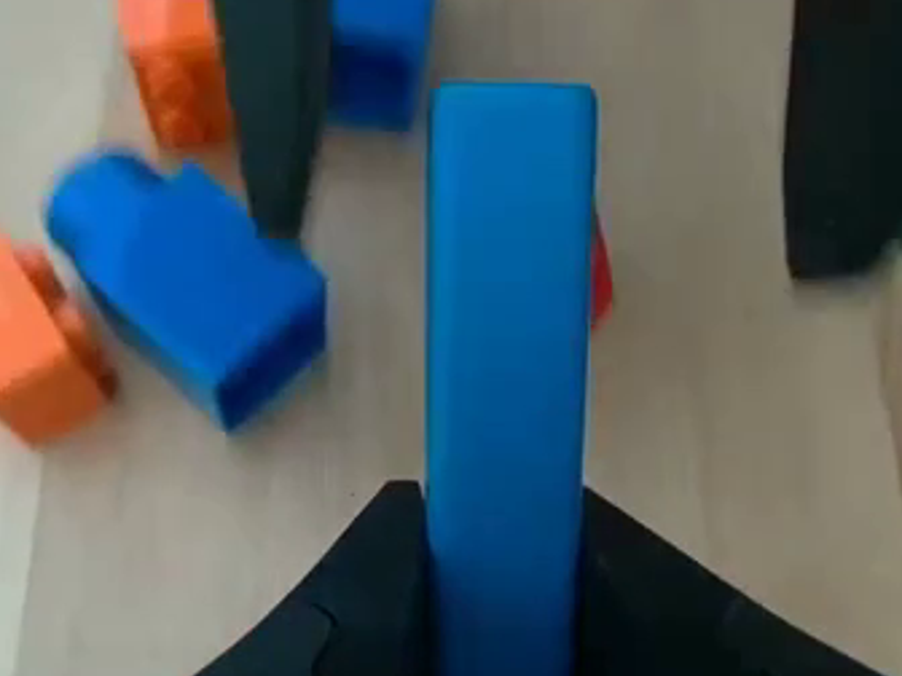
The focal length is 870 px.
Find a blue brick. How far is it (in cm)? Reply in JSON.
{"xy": [514, 127], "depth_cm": 7.7}
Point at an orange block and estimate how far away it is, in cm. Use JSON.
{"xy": [25, 352], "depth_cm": 15.8}
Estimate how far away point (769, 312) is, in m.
0.21
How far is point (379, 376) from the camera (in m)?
0.19
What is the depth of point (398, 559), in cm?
8.3
